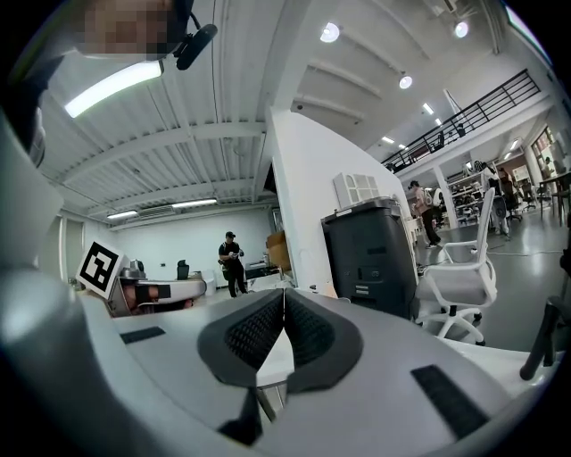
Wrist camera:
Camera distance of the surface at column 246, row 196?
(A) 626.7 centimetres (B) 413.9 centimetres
B
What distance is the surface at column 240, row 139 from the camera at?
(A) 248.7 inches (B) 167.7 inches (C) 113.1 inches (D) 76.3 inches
D
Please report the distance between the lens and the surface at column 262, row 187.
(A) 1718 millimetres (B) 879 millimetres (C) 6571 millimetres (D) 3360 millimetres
D
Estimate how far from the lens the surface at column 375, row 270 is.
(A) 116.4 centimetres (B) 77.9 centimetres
B
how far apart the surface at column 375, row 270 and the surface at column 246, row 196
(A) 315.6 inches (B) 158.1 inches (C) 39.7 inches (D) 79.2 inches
B
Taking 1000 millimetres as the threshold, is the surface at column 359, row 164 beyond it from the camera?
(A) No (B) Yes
B
